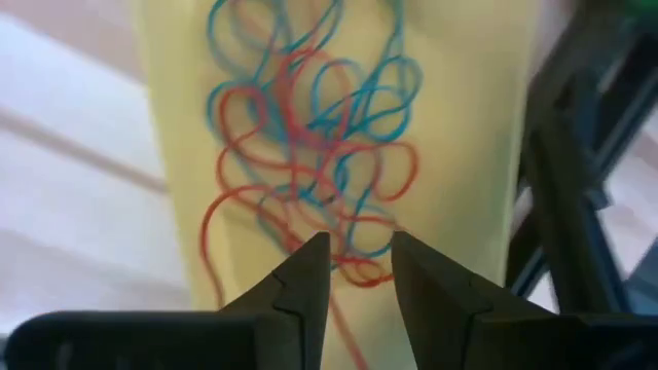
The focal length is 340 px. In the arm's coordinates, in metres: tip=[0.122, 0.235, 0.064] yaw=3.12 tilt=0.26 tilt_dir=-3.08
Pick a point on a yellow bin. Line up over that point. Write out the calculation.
Yellow bin: pixel (467, 36)
Where the gripper would land: (312, 173)
Gap right in the image ≈ 0.088 m
Gap up in the image ≈ 0.071 m
Image right, in the arm's axes = (cos(yaw), sin(yaw)) = (cos(3.12), sin(3.12)) = (-1.000, 0.022)
Image up, in the arm's axes = (-sin(yaw), cos(yaw)) = (-0.022, -1.000)
Move = gap right * image right + gap up * image up = 0.088 * (-1.000, 0.022) + 0.071 * (-0.022, -1.000) = (-0.090, -0.069) m
New position = tip + move = (0.122, 0.235) + (-0.090, -0.069) = (0.032, 0.166) m
Distance to move = sqrt((-0.090)^2 + (-0.069)^2) = 0.113 m
Already lined up (within 0.02 m)? 0.113 >= 0.02, so no
